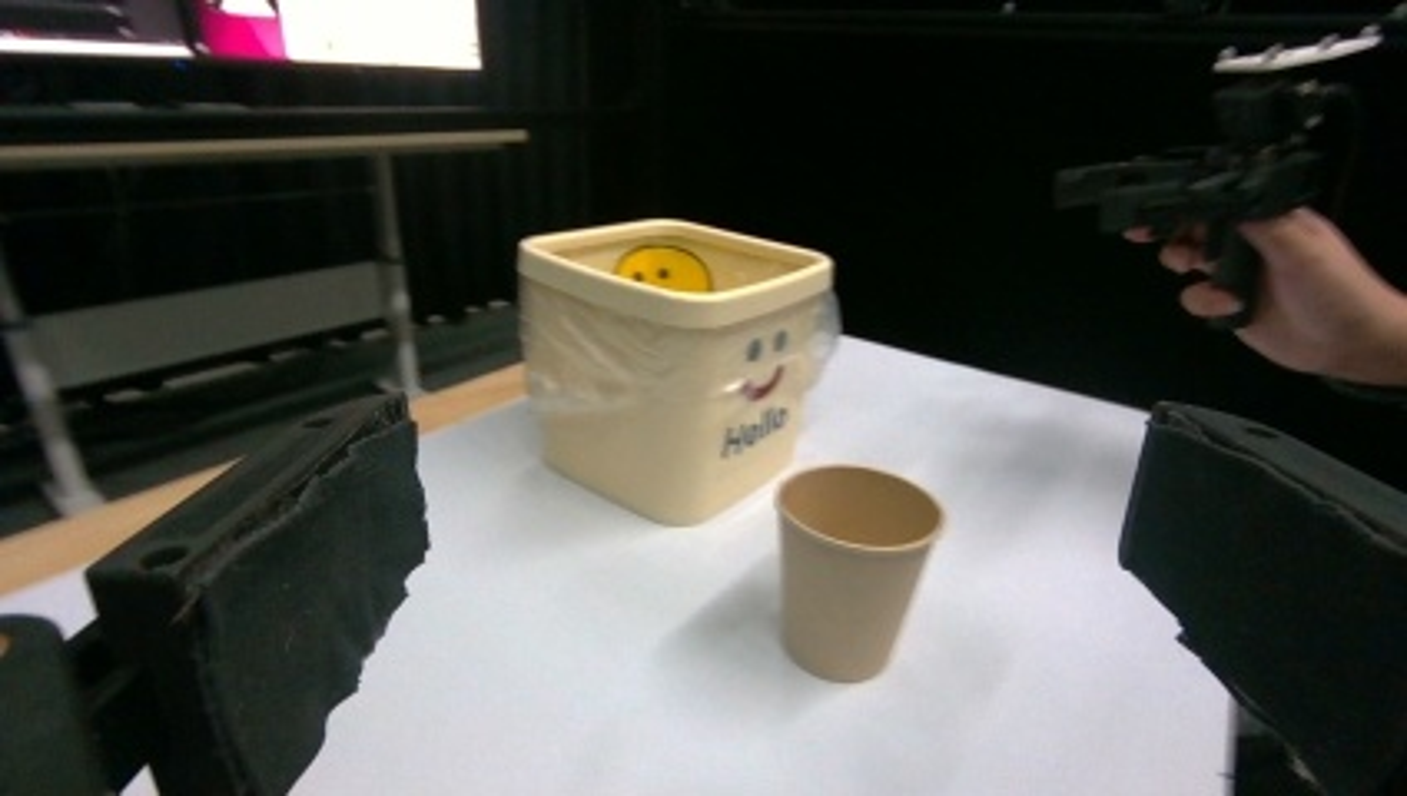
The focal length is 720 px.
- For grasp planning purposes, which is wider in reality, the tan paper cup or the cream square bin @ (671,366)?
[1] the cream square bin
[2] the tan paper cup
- [1] the cream square bin
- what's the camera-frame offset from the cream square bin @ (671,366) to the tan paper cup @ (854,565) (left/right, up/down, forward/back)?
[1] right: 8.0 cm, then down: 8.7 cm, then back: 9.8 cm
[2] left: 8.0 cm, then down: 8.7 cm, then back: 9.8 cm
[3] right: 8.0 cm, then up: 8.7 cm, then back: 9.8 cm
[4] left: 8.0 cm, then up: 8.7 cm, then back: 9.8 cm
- [1] right: 8.0 cm, then down: 8.7 cm, then back: 9.8 cm
